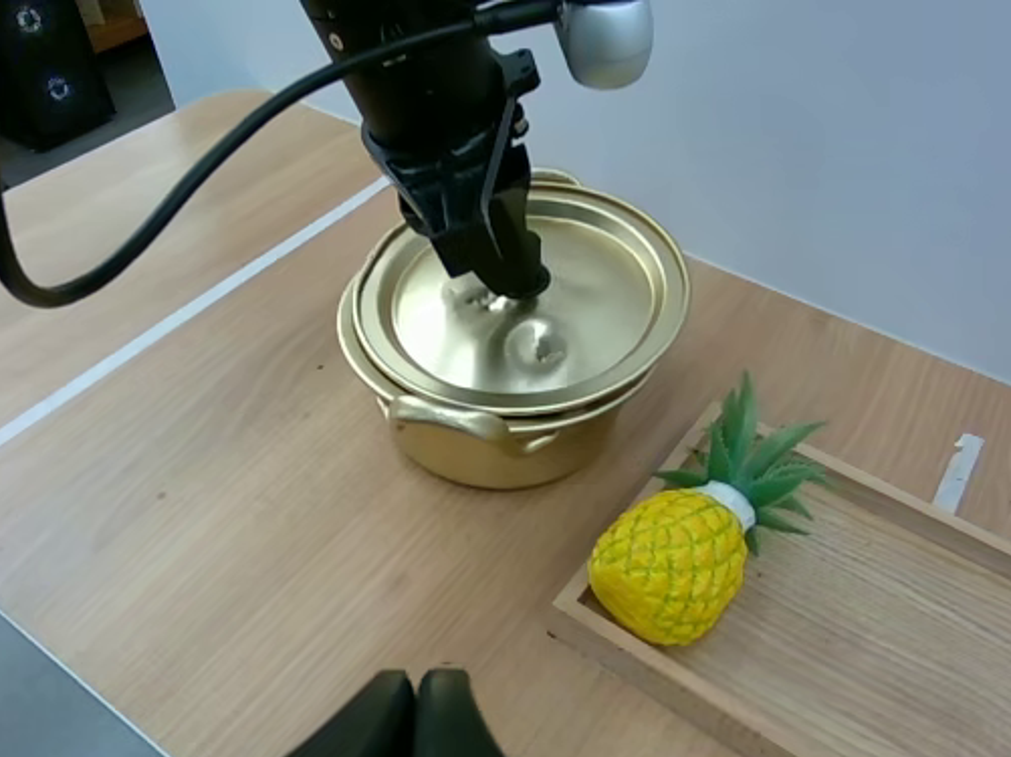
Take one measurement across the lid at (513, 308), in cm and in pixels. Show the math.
Physical size ≈ 17.0 cm
Edges: (367, 354), (682, 257)
Size in pixels = √((682 − 367)² + (354 − 257)²) = 330 px
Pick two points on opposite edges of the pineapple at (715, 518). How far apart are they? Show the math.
Physical size ≈ 5.8 cm
Edges: (663, 473), (755, 554)
Size in pixels = √((755 − 663)² + (554 − 473)²) = 123 px
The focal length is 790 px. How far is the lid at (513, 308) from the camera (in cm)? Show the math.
Distance from the camera = focal length × physical size / size in pixels = 790 × 17.0 / 330 = 40.7 cm
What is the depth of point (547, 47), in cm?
51.2
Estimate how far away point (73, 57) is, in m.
1.929
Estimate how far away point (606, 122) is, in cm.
52.4
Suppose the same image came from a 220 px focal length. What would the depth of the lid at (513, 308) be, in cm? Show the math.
Distance from the camera = focal length × physical size / size in pixels = 220 × 17.0 / 330 = 11.3 cm
